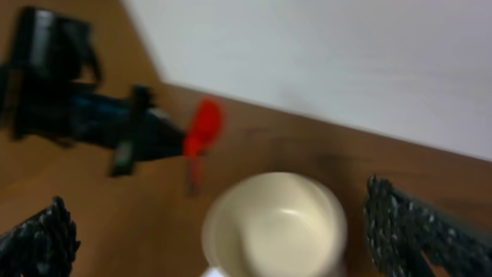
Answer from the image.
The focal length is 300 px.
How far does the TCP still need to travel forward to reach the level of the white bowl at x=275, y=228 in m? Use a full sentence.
Along the tool axis, the white bowl at x=275, y=228 sits beyond the tool tip by 0.252m.
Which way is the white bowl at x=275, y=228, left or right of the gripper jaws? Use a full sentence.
Aligning the TCP with the white bowl at x=275, y=228 requires a shift to the right.
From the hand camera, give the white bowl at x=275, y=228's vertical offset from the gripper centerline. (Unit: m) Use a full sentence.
In the gripper's own frame, the white bowl at x=275, y=228's up/down displacement from the approach line is 0.265m down.
